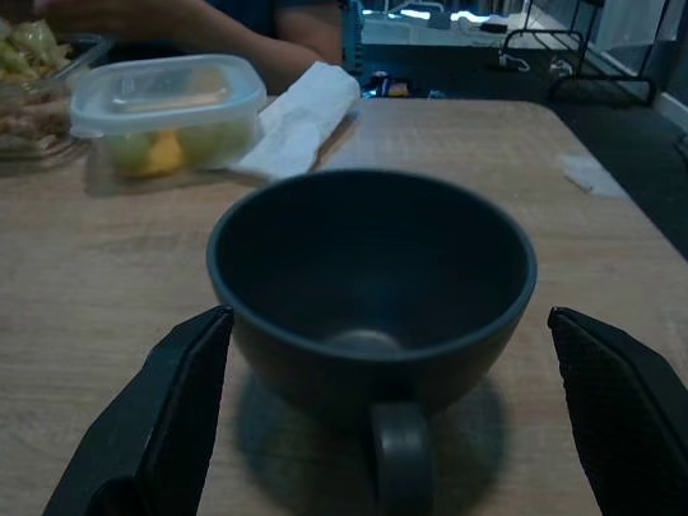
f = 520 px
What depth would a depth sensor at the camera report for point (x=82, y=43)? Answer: 0.416 meters
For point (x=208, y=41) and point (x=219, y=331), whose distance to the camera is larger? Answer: point (x=208, y=41)
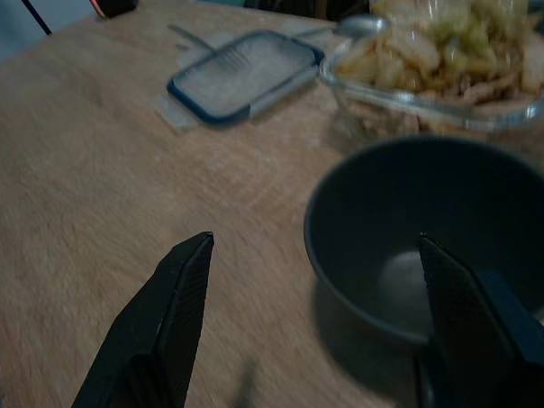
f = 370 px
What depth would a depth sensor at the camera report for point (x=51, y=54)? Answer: 0.622 meters
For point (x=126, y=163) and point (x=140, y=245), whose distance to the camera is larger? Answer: point (x=126, y=163)
